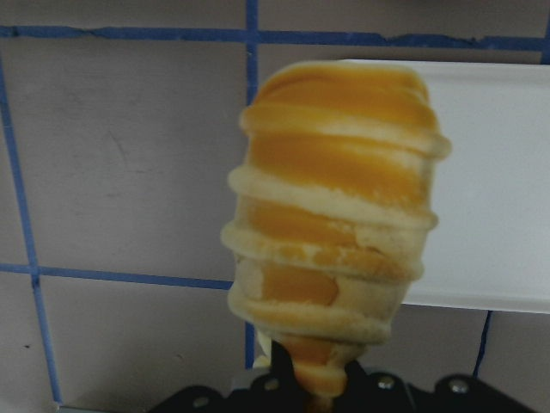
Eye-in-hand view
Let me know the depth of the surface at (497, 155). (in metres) 0.344 m
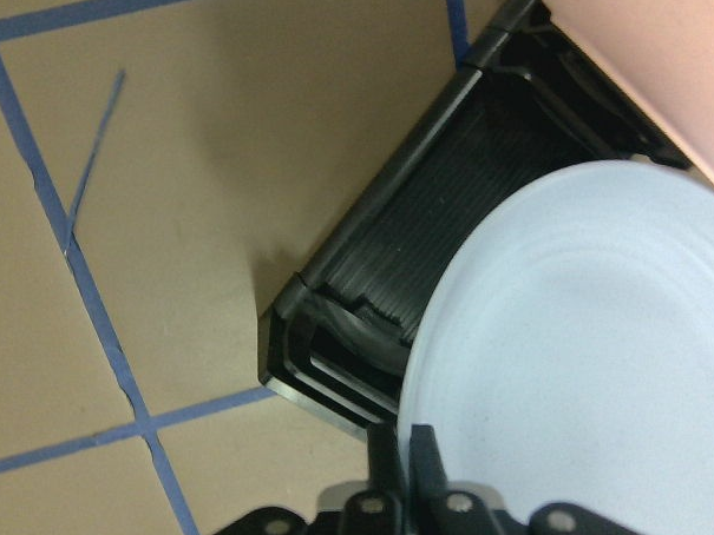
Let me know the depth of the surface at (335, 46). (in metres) 0.295 m
